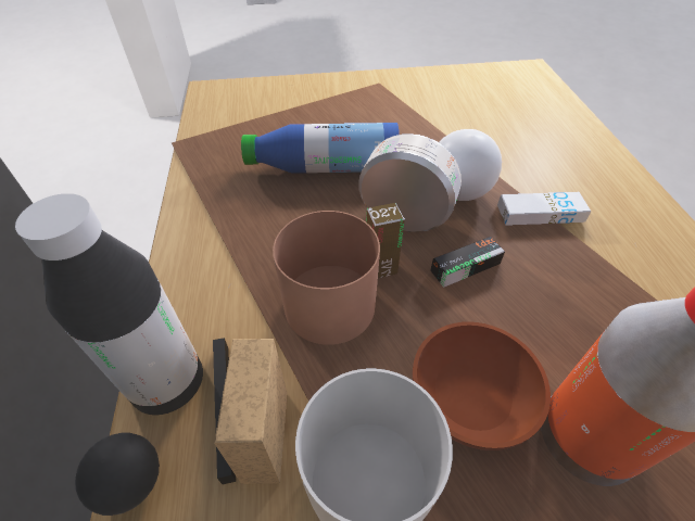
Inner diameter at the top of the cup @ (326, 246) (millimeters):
71
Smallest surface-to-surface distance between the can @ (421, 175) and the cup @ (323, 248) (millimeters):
62
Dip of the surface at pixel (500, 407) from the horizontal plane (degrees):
0
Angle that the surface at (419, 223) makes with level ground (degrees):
90
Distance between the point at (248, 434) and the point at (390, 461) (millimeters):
100
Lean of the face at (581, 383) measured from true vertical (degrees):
0
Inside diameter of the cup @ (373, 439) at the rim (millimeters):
72
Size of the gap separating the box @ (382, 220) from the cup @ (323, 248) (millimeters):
6
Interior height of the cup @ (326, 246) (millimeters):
61
